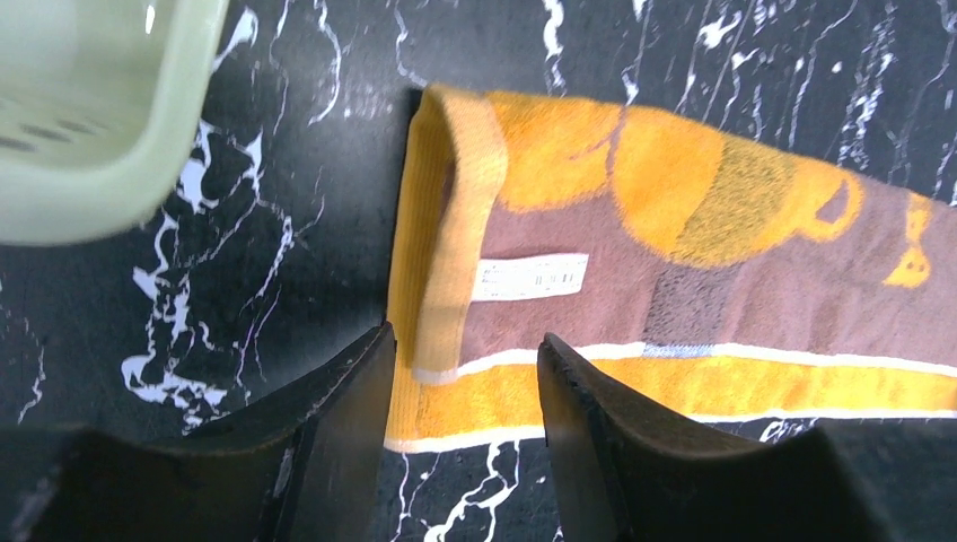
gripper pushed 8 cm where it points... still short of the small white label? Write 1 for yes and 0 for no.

0

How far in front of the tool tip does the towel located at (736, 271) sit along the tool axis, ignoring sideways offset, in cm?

6.9

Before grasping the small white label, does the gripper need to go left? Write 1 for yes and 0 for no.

0

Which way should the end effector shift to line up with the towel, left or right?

right

